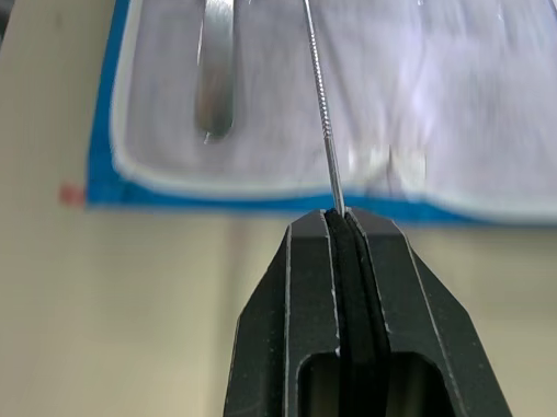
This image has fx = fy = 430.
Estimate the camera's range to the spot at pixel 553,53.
6.9 inches

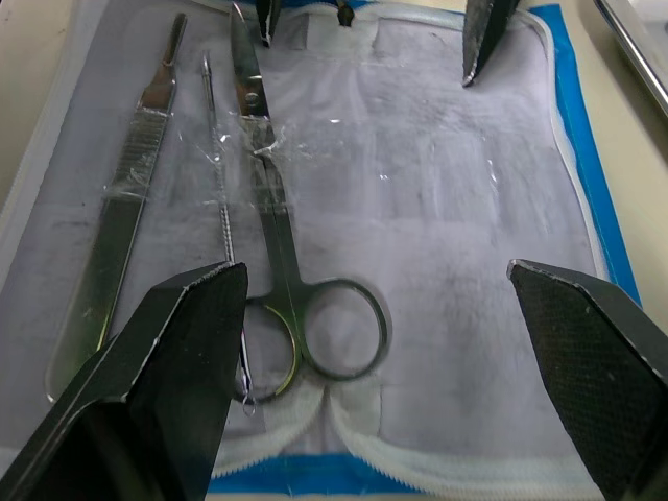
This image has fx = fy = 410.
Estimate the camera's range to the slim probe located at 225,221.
4.7 inches

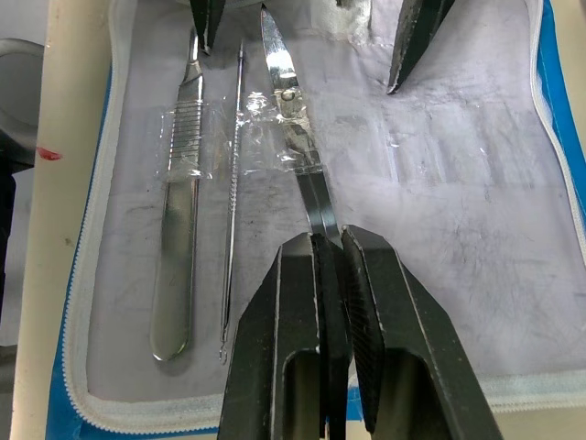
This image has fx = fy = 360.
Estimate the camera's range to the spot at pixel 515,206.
4.8 inches

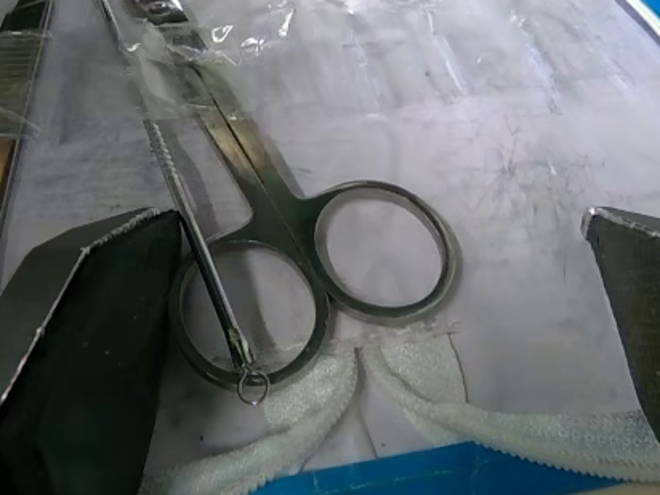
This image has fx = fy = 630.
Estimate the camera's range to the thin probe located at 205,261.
3.9 inches

